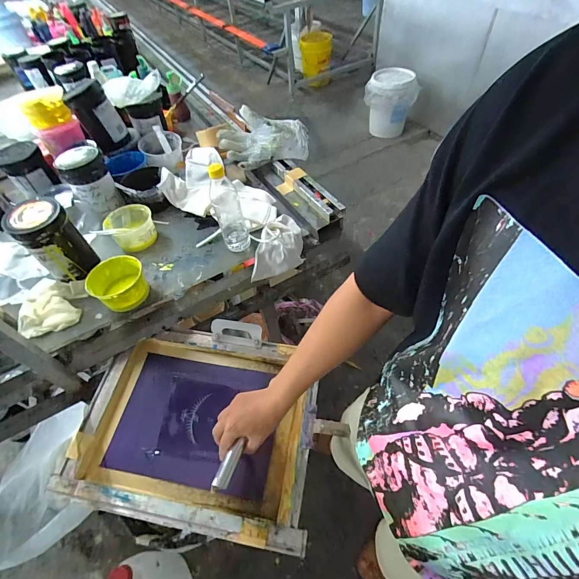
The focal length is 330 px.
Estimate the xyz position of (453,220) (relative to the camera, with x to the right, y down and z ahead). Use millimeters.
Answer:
(119, -50, 241)

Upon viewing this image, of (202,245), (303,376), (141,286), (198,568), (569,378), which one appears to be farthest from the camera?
(198,568)

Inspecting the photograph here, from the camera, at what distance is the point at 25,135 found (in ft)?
5.071

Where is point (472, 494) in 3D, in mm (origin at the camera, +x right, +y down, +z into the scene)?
(146, 163, 265)

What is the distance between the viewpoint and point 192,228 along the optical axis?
0.906 metres

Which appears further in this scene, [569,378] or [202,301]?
[202,301]

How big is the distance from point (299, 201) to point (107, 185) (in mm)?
527

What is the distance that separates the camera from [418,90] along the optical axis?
2205mm

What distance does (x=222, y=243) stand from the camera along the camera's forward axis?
0.847 metres

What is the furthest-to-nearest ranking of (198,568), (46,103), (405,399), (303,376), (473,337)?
(198,568) > (46,103) > (303,376) > (405,399) > (473,337)

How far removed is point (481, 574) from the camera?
0.279 meters

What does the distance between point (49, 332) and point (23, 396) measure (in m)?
0.143

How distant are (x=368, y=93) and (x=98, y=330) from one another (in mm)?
2398

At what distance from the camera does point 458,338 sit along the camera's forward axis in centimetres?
25.2

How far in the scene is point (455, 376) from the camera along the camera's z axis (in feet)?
0.898

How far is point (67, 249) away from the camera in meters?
0.749

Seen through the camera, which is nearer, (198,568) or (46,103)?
(46,103)

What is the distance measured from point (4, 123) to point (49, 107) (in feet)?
2.611

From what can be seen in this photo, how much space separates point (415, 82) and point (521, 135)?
2466 mm

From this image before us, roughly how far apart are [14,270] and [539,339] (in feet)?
3.512

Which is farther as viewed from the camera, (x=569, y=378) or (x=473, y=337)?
(x=473, y=337)

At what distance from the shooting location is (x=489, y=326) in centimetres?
22.5

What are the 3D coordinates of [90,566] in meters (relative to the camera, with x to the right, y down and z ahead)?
(-0.703, 0.977, 1.171)
